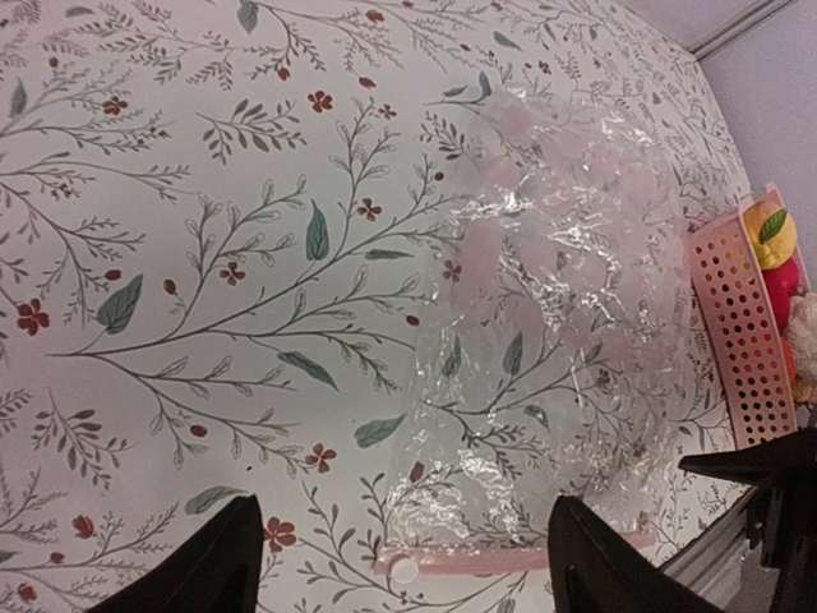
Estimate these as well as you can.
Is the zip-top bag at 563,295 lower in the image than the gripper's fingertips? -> No.
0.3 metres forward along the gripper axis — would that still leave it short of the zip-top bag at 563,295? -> no
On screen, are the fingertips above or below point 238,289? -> In the picture, the fingertips are below point 238,289.
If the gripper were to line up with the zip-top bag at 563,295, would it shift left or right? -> Right, I think.
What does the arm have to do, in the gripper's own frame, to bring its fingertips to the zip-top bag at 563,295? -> Move the gripper 0.113 metres to the right, 0.038 metres down and 0.210 metres forward.
